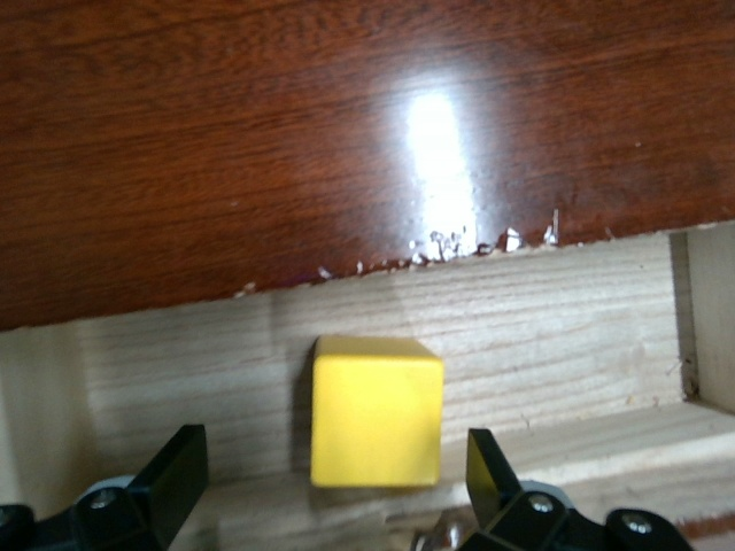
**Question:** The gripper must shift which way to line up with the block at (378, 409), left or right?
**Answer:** right

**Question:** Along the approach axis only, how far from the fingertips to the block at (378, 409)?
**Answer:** 0.5 centimetres

